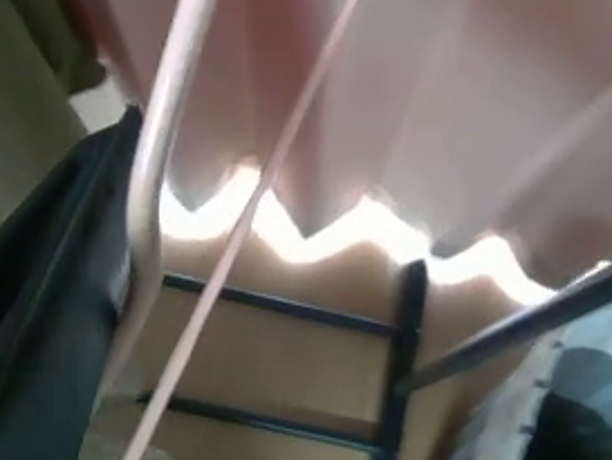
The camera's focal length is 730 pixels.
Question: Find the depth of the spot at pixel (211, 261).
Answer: 107.7 centimeters or so.

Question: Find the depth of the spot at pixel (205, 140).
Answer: 91.8 centimeters or so.

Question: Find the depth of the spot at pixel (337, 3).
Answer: 63.4 centimeters or so.

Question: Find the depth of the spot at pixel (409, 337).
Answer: 103.8 centimeters or so.

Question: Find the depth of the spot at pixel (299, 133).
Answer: 89.8 centimeters or so.

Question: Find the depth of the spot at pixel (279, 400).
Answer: 104.2 centimeters or so.

